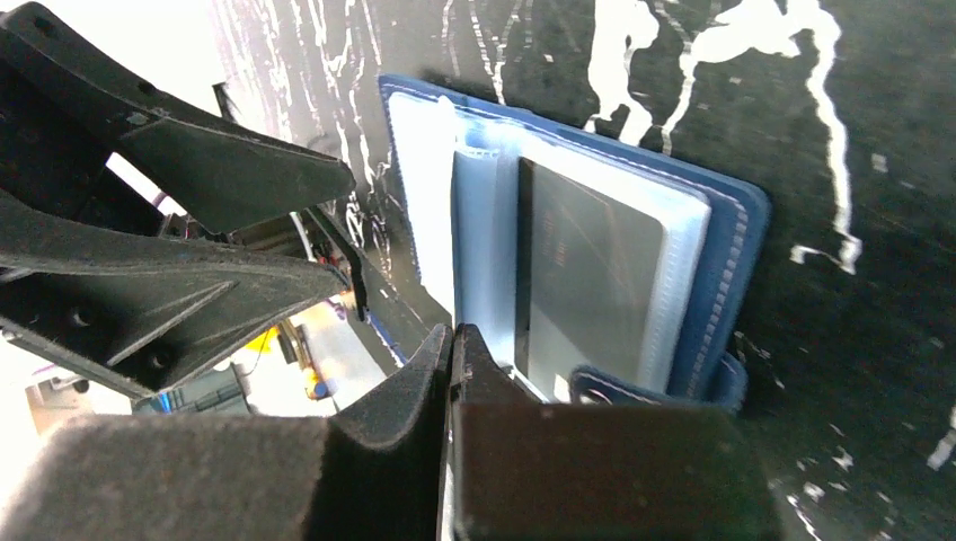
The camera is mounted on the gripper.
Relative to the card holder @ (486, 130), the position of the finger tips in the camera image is lower.
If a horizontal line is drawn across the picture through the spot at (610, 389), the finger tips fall above it.
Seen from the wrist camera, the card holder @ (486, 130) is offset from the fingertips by 11 mm right.
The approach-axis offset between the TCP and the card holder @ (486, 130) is 47 mm.
